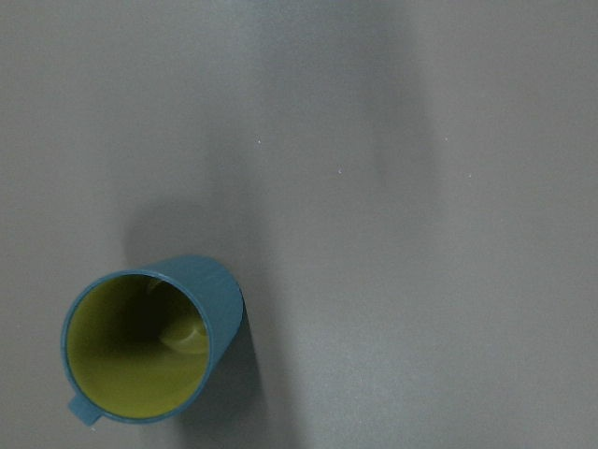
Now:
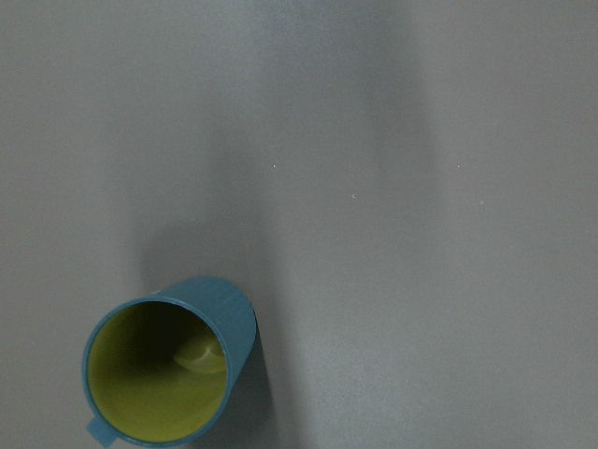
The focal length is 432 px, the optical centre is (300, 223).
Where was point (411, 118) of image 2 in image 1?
[400, 90]
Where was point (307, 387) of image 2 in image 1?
[296, 366]
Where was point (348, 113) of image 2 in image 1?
[336, 86]
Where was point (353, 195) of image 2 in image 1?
[341, 170]
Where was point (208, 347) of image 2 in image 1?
[195, 327]
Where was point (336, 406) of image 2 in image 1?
[325, 384]
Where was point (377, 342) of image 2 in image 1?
[366, 319]
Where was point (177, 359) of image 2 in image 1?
[163, 340]
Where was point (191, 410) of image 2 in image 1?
[175, 387]
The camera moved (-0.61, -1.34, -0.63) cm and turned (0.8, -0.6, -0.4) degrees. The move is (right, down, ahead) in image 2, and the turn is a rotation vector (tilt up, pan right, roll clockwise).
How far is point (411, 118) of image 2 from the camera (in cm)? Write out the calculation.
Same point in image 1: (400, 90)
Lens distortion: small
Corrected for the turn = (400, 90) rotated by (-0.8, 0.6, 0.4) degrees = (405, 97)
Shift in y = 97 - 118 = -21 px
Pixels from centre = 97 - 223 = -126 px
Depth = (focal length · move down - pixels from centre · move ahead) / shift = (432 · (-1.34) - (-126) · (-0.63)) / (-21) = (-578.88 - 79.38) / (-21) = -658.26 / (-21) = 31.3 cm
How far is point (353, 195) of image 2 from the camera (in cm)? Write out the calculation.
Same point in image 1: (341, 170)
Lens distortion: small
Corrected for the turn = (341, 170) rotated by (-0.8, 0.6, 0.4) degrees = (346, 176)
Shift in y = 176 - 195 = -19 px
Pixels from centre = 176 - 223 = -47 px
Depth = (focal length · move down - pixels from centre · move ahead) / shift = (432 · (-1.34) - (-47) · (-0.63)) / (-19) = (-578.88 - 29.61) / (-19) = -608.49 / (-19) = 32.0 cm
